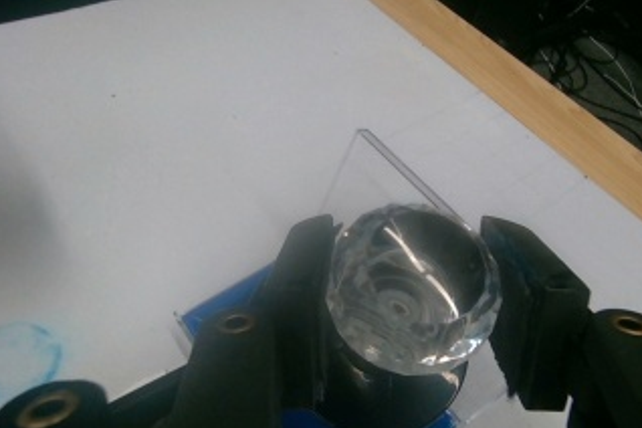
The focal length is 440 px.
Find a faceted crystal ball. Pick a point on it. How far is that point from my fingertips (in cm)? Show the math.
Where the fingertips would meet: at (405, 274), depth ≈ 11.2 cm
Faceted crystal ball: at (414, 299), depth ≈ 8.8 cm
Forward = object depth - fingertip depth = 8.8 - 11.2 = -2.4 cm
Right of the fingertips ≈ 0.0 cm
Down from the fingertips ≈ 0.3 cm
Distance = sqrt(forward^2 + right^2 + down^2) = sqrt((-2.4)^2 + 0.0^2 + 0.3^2) = 2.4 cm
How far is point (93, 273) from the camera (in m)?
0.258
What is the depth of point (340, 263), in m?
0.092
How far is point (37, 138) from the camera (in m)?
0.306
